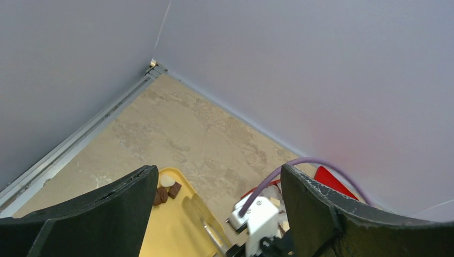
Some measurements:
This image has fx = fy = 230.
Estimate how much forward motion is left before the fingertips draw even with the yellow plastic tray near (175, 237). A rough figure will do. Answer in a sentence.
For the fingertips to be even with the yellow plastic tray near (175, 237), the arm must advance 3 inches.
If I wanted my jaws lined up with the yellow plastic tray near (175, 237), how far would I slide sideways? A rough figure will do. Answer in a sentence.
To line the gripper up with the yellow plastic tray near (175, 237), it needs to move 4 inches left.
